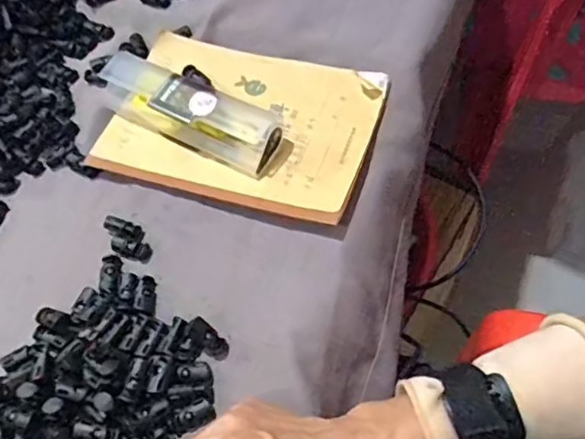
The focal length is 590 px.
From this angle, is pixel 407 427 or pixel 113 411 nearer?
pixel 407 427

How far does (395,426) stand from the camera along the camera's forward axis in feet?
1.048

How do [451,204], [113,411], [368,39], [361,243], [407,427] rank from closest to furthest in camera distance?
[407,427] < [113,411] < [361,243] < [368,39] < [451,204]

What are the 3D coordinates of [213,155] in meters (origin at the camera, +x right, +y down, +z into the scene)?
(-0.060, -0.049, 0.451)

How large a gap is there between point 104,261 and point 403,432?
0.780 ft

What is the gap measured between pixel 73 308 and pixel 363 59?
0.299 metres

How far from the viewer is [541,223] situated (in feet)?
3.317

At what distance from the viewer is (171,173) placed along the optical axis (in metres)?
0.455

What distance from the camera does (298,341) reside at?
1.264 feet

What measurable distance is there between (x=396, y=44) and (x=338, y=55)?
49 millimetres

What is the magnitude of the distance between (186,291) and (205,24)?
0.830 ft

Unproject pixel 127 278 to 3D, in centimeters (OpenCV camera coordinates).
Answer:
(-11.6, 4.1, 41.3)

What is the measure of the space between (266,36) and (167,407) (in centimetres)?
32.2

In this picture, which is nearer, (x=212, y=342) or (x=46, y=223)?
(x=212, y=342)

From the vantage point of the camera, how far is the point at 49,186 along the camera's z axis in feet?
1.544

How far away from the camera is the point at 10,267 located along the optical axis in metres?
0.438

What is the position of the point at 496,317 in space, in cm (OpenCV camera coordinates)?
(14.8, 7.1, 42.6)

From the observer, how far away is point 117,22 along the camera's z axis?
1.794 feet

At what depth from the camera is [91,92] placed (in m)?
0.509

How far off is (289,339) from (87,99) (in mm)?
279

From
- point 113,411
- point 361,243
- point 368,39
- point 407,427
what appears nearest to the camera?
point 407,427

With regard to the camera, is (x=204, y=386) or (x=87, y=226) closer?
(x=204, y=386)

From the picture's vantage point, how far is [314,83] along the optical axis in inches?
19.01
